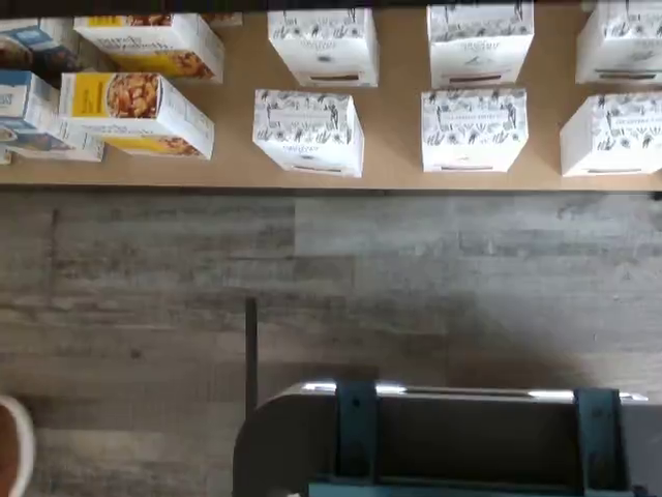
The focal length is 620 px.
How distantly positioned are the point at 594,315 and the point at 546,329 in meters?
0.072

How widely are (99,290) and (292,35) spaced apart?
55.6 centimetres

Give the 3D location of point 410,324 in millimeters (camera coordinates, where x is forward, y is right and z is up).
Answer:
(986, 111, -102)

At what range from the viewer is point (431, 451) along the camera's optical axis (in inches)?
24.99

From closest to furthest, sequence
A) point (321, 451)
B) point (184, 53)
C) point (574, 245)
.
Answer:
point (321, 451) → point (184, 53) → point (574, 245)

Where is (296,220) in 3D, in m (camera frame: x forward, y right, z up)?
(1.025, -0.072, 0.066)

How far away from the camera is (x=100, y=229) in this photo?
1074 mm

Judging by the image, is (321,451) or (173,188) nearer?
(321,451)

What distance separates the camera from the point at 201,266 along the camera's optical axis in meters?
1.044

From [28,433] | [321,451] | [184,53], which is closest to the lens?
[321,451]

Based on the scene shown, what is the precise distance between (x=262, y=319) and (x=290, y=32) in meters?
0.452

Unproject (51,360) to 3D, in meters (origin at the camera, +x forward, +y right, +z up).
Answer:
(1.074, -0.494, -0.172)

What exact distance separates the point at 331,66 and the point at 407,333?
0.419m

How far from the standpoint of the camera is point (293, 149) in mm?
806

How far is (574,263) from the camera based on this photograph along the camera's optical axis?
37.56 inches

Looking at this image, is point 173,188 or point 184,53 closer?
point 184,53

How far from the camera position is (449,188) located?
93.4 centimetres

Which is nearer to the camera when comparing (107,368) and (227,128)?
(227,128)

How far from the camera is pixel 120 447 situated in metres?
1.048

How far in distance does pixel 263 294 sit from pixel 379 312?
19.3 cm

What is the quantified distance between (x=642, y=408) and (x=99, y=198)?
0.883 meters

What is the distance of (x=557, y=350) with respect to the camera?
95.1 cm

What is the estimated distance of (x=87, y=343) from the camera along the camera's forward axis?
41.96 inches
